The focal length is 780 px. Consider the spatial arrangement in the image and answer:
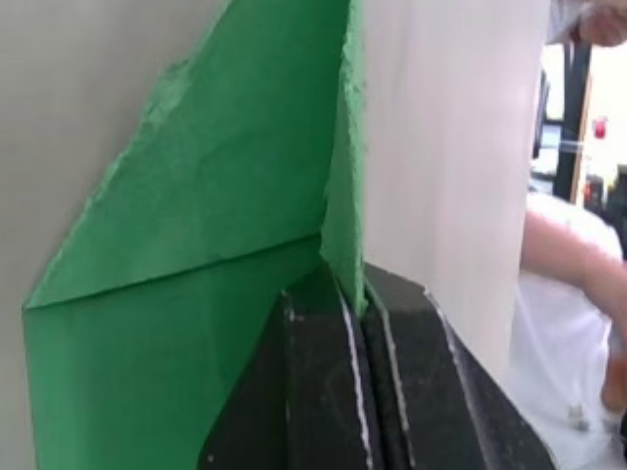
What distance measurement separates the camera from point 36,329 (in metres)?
0.099

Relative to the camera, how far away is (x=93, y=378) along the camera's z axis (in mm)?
104

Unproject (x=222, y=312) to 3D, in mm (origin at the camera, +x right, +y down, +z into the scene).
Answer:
(-13, 11, 108)

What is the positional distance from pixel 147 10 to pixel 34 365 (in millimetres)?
52

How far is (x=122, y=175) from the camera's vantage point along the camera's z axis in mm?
105

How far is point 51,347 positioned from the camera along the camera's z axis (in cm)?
10.0

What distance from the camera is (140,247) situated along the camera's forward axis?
0.106 metres

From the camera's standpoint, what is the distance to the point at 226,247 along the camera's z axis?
108 millimetres

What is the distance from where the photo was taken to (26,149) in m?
0.092

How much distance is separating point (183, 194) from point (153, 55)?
22 millimetres

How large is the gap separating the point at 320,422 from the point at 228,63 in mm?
64

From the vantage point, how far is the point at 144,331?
10.7cm

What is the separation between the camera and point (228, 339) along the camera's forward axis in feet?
0.357

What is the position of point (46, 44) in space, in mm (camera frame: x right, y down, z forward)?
(-33, -23, 94)

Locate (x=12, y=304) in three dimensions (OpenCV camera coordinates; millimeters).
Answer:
(-37, 9, 93)

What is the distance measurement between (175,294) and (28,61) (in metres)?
0.036

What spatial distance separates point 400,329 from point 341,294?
0.010m
